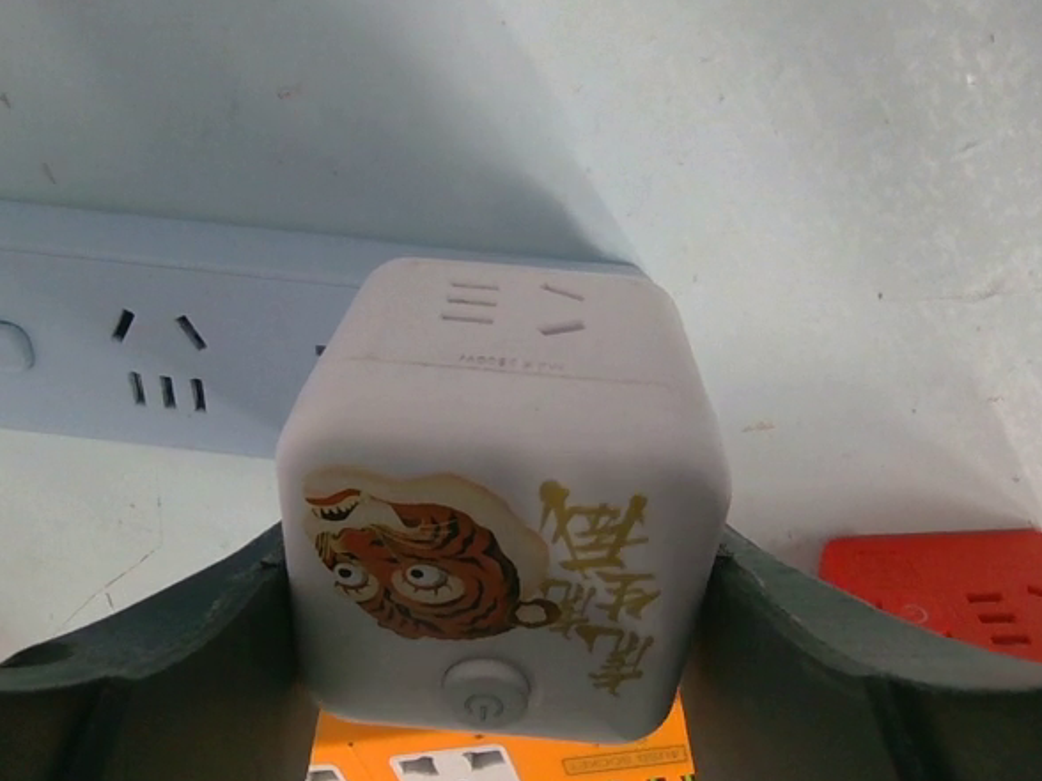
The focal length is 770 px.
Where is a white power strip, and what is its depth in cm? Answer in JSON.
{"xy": [57, 332], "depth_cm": 15.0}
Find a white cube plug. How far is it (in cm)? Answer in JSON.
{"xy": [509, 518], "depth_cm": 9.3}
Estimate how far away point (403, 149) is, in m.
0.154
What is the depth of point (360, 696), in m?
0.112
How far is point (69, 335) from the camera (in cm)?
15.0
